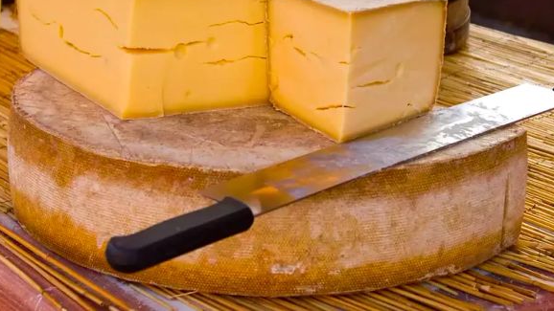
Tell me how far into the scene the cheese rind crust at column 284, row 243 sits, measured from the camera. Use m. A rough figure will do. Approximately 1.40 metres.
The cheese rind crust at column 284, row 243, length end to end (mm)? Around 473 millimetres, longest side.
